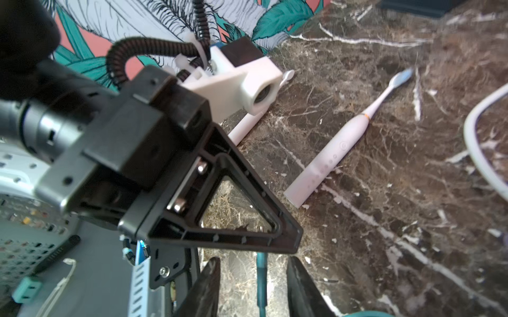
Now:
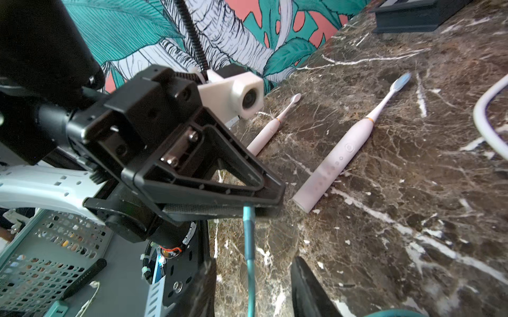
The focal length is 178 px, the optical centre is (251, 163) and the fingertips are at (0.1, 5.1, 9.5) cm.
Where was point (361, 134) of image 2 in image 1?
[356, 132]
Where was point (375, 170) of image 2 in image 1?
[365, 170]
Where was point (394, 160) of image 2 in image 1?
[384, 162]
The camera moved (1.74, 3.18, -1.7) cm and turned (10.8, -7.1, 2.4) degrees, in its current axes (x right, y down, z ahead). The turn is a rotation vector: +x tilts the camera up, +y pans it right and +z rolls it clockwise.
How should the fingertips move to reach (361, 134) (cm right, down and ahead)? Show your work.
In image 1: (356, 132)
Lens distortion: small
Corrected for the turn = (356, 132) rotated by (-10.8, 7.1, -2.4) degrees = (385, 160)
Disparity in y = 160 - 134 = 26 px
Pixels from centre = 160 - 163 = -3 px
Depth = (focal length * move down - pixels from centre * move ahead) / disparity = (178 * 3.18 - (-3) * (-1.7)) / 26 = (566.04 - 5.1) / 26 = 560.94 / 26 = 21.6 cm
Right of the camera: about 13.4 cm
Down from the camera: about -3.2 cm
Offset = (right, down, depth) - fingertips = (13.4, -3.2, 21.6) - (0.1, 5.1, 9.5) = (13.3, -8.3, 12.1) cm
Is that point where the fingertips would close? no
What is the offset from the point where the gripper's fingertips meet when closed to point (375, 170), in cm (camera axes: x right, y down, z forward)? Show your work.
In image 1: (365, 170)
Lens distortion: small
Corrected for the turn = (365, 170) rotated by (-10.8, 7.1, -2.4) degrees = (403, 201)
Disparity in y = 201 - 170 = 31 px
Pixels from centre = 201 - 163 = 38 px
Depth = (focal length * move down - pixels from centre * move ahead) / disparity = (178 * 3.18 - 38 * (-1.7)) / 31 = (566.04 - (-64.6)) / 31 = 630.64 / 31 = 20.3 cm
Right of the camera = (x - centre x) * depth / focal length = (375 - 251) * 20.3 / 178 = 14.1 cm
Down from the camera = (y - centre y) * depth / focal length = (170 - 163) * 20.3 / 178 = 0.8 cm
Offset = (right, down, depth) - fingertips = (14.1, 0.8, 20.3) - (0.1, 5.1, 9.5) = (14.0, -4.3, 10.8) cm
Is that point where the fingertips would close? no
